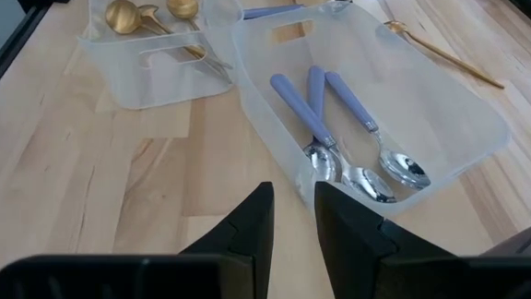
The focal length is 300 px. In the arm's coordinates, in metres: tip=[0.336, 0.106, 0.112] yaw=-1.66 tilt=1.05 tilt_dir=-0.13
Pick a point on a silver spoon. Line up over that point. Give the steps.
Silver spoon: at (360, 179)
Spot straight below the gripper: (272, 286)
Error right in the image ≈ 0.074 m
Error up in the image ≈ 0.081 m
Image right, in the arm's axes = (cos(yaw), sin(yaw)) = (cos(-1.66), sin(-1.66)) = (-0.089, -0.996)
Image up, in the arm's axes = (-sin(yaw), cos(yaw)) = (0.996, -0.089)
Move = error right × image right + error up × image up = 0.074 × (-0.089, -0.996) + 0.081 × (0.996, -0.089) = (0.074, -0.081) m
New position = tip + move = (0.336, 0.106) + (0.074, -0.081) = (0.410, 0.025) m
Length of the move = √(0.074² + (-0.081)²) = 0.110 m
Lined up before the move (within 0.02 m)? 0.110 ≥ 0.02, so no
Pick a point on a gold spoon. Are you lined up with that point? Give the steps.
Gold spoon: at (182, 4)
Spot straight below the gripper: (272, 286)
Error right in the image ≈ -0.121 m
Error up in the image ≈ 0.329 m
Image right, in the arm's axes = (cos(yaw), sin(yaw)) = (cos(-1.66), sin(-1.66)) = (-0.089, -0.996)
Image up, in the arm's axes = (-sin(yaw), cos(yaw)) = (0.996, -0.089)
Move = error right × image right + error up × image up = -0.121 × (-0.089, -0.996) + 0.329 × (0.996, -0.089) = (0.338, 0.091) m
New position = tip + move = (0.336, 0.106) + (0.338, 0.091) = (0.674, 0.197) m
Length of the move = √(0.338² + 0.091²) = 0.350 m
Lined up (within 0.02 m)? 0.350 ≥ 0.02, so no
